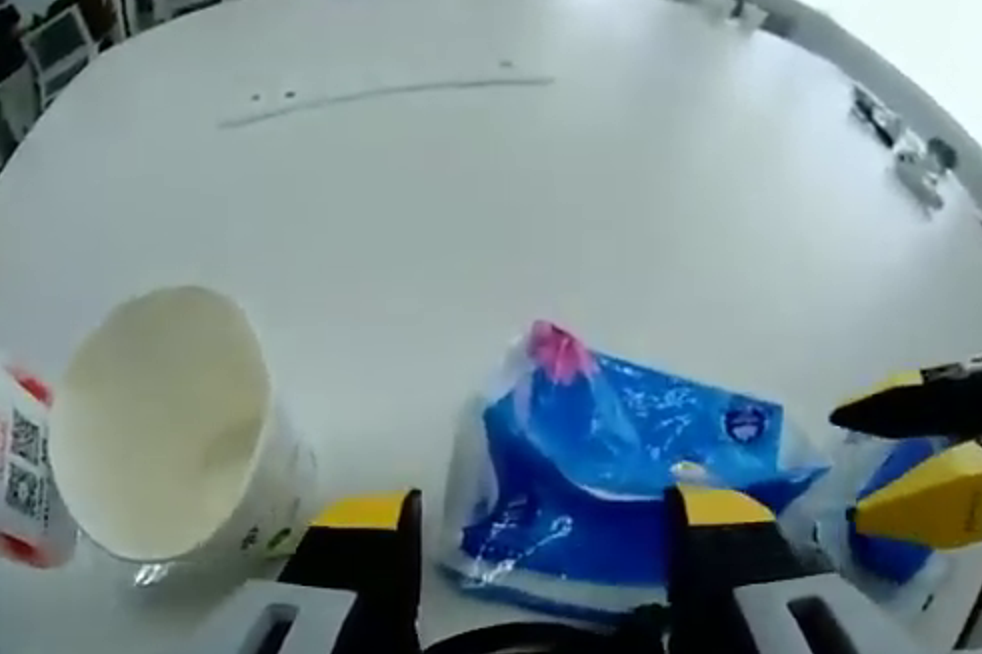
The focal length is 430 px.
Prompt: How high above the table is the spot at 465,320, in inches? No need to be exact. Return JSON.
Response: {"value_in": 0}

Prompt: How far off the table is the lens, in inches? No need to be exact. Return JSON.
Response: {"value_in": 6}

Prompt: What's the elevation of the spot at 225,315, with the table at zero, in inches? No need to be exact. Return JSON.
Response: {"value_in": 3}

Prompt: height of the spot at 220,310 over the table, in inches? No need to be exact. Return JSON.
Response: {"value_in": 3}

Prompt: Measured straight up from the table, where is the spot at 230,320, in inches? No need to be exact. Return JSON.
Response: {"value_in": 3}

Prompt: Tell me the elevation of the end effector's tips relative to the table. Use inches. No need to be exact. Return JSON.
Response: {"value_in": 1}

